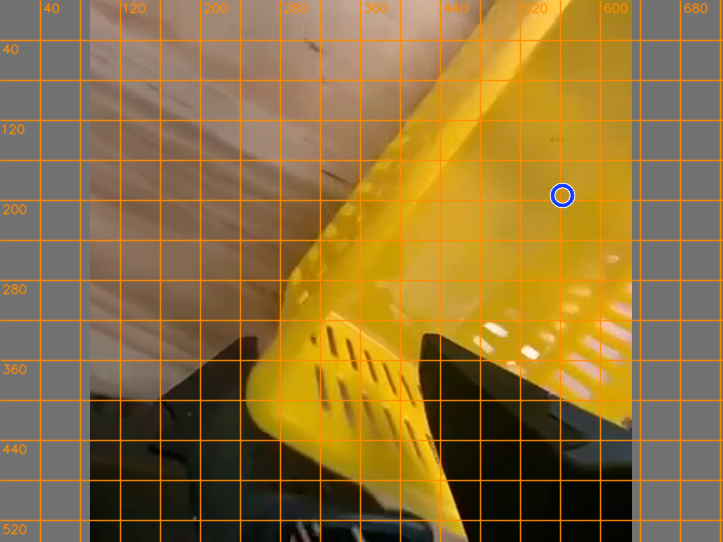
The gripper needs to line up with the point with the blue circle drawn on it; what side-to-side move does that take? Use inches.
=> 3 right
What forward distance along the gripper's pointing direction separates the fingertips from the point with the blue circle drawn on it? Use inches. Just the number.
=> 2
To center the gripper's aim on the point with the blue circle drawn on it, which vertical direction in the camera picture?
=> up
